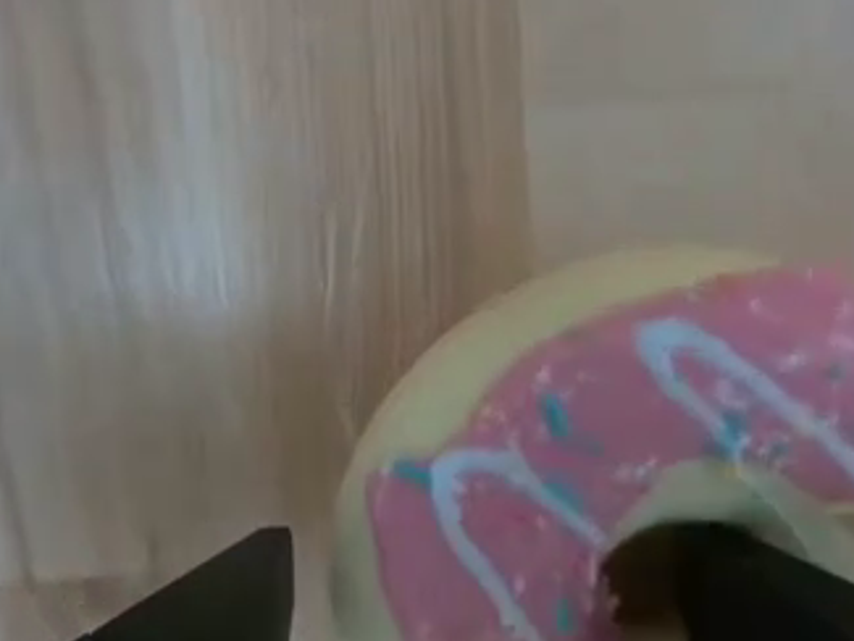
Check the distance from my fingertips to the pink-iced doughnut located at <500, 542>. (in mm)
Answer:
18
